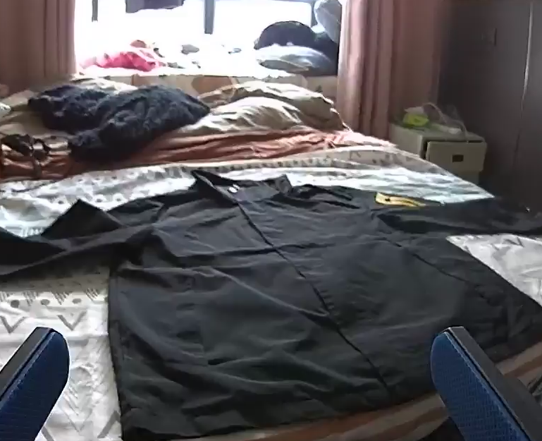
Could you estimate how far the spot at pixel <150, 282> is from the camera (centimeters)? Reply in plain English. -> Along the camera's viewing axis, the spot at pixel <150, 282> is 57.7 centimetres out.
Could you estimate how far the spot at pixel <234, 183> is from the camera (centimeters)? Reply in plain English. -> Along the camera's viewing axis, the spot at pixel <234, 183> is 103.6 centimetres out.
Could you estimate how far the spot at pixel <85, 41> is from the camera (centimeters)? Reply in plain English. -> Along the camera's viewing axis, the spot at pixel <85, 41> is 193.7 centimetres out.
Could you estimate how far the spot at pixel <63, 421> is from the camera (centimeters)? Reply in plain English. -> Along the camera's viewing axis, the spot at pixel <63, 421> is 33.7 centimetres out.
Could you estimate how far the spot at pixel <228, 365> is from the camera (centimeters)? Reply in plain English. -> Along the camera's viewing axis, the spot at pixel <228, 365> is 42.3 centimetres out.
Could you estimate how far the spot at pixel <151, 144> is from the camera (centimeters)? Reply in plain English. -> Along the camera's viewing axis, the spot at pixel <151, 144> is 121.5 centimetres out.
